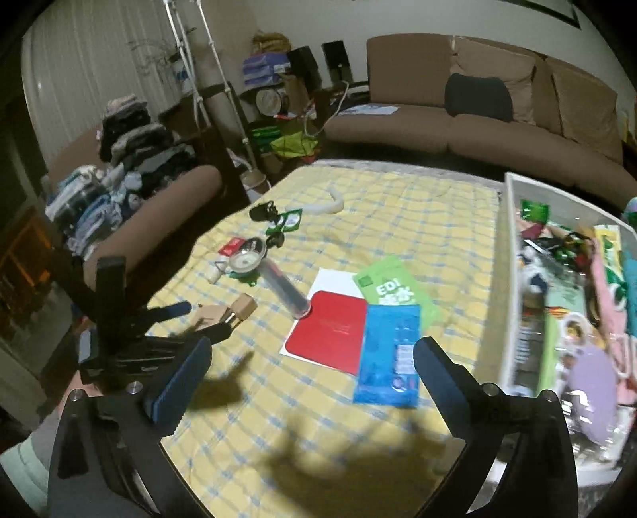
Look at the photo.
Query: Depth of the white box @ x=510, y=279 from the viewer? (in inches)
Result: 6.4 inches, roughly.
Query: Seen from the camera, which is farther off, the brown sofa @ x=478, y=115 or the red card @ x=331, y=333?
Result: I'd go with the brown sofa.
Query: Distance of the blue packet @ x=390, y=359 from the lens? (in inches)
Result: I'd estimate 9.1 inches.
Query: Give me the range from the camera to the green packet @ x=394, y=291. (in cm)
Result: It's roughly 29.7 centimetres from the lens.
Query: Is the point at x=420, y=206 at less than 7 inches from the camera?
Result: No
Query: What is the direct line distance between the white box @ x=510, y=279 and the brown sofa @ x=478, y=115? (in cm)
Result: Close to 122.4 centimetres.
